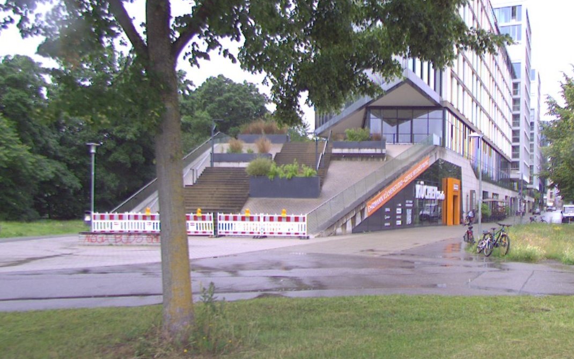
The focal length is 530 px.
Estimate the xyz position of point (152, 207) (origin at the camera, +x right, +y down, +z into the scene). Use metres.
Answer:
(-7.19, 1.54, 30.09)

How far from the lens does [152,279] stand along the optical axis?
11.3 metres

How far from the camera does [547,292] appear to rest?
938 cm

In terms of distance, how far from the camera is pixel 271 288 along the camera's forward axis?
1002 centimetres

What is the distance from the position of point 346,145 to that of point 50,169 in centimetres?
2187

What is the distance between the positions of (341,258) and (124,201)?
1688 inches

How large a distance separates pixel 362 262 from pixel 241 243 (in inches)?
326

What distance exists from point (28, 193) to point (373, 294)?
128ft

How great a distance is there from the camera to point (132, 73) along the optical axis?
5.96 metres

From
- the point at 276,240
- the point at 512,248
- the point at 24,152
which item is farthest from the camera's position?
the point at 24,152

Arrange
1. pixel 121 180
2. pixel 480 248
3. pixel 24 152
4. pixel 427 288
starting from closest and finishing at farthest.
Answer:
pixel 427 288, pixel 480 248, pixel 24 152, pixel 121 180

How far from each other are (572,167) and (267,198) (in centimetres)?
1662

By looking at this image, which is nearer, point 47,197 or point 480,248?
point 480,248

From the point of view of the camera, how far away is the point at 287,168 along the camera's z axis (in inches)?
1215

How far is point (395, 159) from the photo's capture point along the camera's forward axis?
37.9m

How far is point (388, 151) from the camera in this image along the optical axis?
132 feet

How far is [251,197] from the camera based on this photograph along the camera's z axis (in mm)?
30768

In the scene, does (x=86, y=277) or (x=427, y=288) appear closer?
(x=427, y=288)

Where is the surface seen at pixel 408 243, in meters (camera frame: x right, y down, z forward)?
(5.13, 2.57, 21.89)

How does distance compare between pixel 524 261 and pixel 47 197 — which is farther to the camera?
pixel 47 197

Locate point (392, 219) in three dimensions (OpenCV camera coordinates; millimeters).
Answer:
(6759, 2403, 33337)

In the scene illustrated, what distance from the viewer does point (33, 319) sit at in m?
7.61

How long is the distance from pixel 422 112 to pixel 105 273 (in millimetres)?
40435
